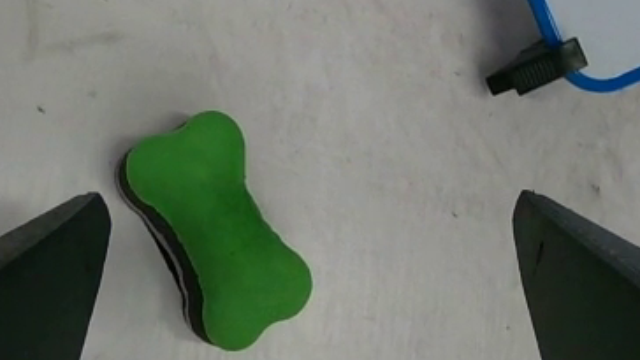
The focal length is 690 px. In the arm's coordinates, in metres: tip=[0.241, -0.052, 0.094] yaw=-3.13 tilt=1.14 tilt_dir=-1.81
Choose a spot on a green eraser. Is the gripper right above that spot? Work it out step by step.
Green eraser: at (245, 281)
Where the gripper would land: (203, 225)
Gap right in the image ≈ 0.014 m
Gap up in the image ≈ -0.017 m
Image right, in the arm's axes = (cos(yaw), sin(yaw)) = (cos(-3.13), sin(-3.13)) = (-1.000, -0.012)
Image up, in the arm's axes = (-sin(yaw), cos(yaw)) = (0.012, -1.000)
Move = gap right × image right + gap up × image up = 0.014 × (-1.000, -0.012) + (-0.017) × (0.012, -1.000) = (-0.014, 0.017) m
Target = tip + move = (0.241, -0.052) + (-0.014, 0.017) = (0.227, -0.035) m
Length of the move = √((-0.014)² + 0.017²) = 0.022 m
Lined up (within 0.02 m)? 0.022 ≥ 0.02, so no
